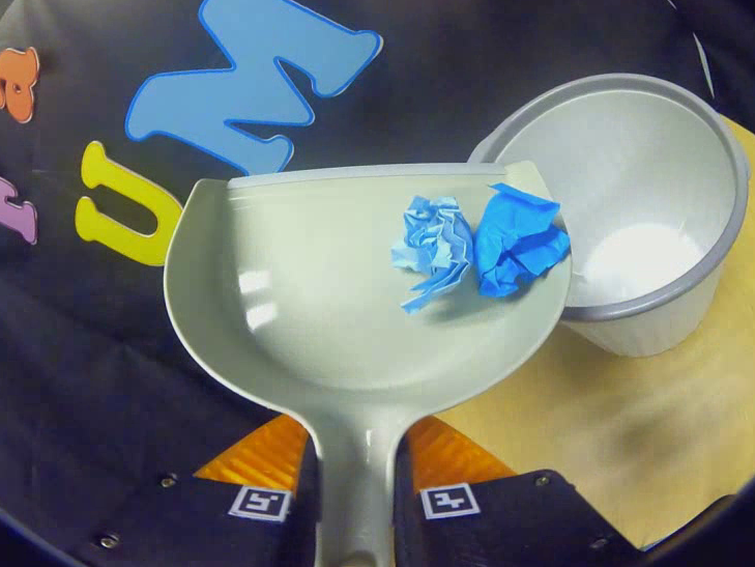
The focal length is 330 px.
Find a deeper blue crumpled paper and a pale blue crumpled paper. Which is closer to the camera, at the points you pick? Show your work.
Deeper blue crumpled paper: at (521, 238), depth ≈ 13.9 cm
Pale blue crumpled paper: at (433, 244), depth ≈ 16.0 cm
Comparison: 13.9 < 16.0
Closer to the camera: deeper blue crumpled paper
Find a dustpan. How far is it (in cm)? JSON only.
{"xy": [335, 295], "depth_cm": 16.5}
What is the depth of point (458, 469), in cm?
8.3
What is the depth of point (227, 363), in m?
0.133
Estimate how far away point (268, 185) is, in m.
0.187
